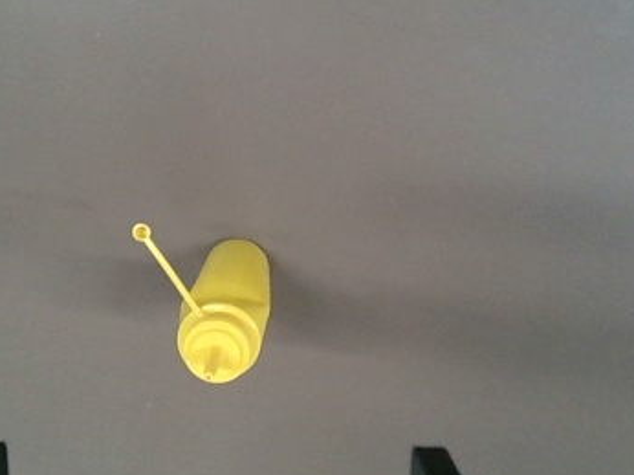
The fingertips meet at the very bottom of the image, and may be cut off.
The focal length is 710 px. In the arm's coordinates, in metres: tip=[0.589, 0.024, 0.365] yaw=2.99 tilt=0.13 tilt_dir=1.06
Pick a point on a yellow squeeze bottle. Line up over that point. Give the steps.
Yellow squeeze bottle: pixel (228, 303)
Going straight down, the gripper lands at: (265, 172)
Gap right in the image ~ -0.019 m
Gap up in the image ~ -0.054 m
Image right, in the arm's axes = (cos(yaw), sin(yaw)) = (cos(2.99), sin(2.99)) = (-0.989, 0.151)
Image up, in the arm's axes = (-sin(yaw), cos(yaw)) = (-0.151, -0.989)
Move = gap right * image right + gap up * image up = -0.019 * (-0.989, 0.151) + (-0.054) * (-0.151, -0.989) = (0.027, 0.051) m
Target = tip + move = (0.589, 0.024) + (0.027, 0.051) = (0.616, 0.075) m
Length of the move = sqrt(0.027**2 + 0.051**2) = 0.058 m
Lined up to begin with (within 0.02 m)? 0.058 >= 0.02, so no
